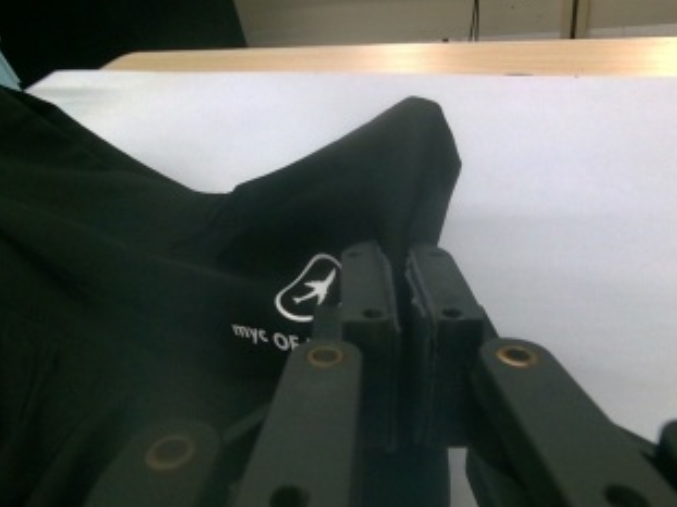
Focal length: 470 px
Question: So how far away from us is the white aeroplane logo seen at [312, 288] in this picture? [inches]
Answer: around 5.4 in

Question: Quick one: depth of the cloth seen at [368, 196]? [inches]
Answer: around 5.2 in

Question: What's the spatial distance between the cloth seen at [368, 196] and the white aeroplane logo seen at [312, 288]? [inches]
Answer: around 1.2 in

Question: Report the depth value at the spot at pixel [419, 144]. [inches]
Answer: around 5.1 in

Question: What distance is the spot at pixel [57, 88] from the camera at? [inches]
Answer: around 21.1 in

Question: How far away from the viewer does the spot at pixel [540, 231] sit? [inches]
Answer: around 8.2 in

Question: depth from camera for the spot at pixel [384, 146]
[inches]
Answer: around 5.2 in

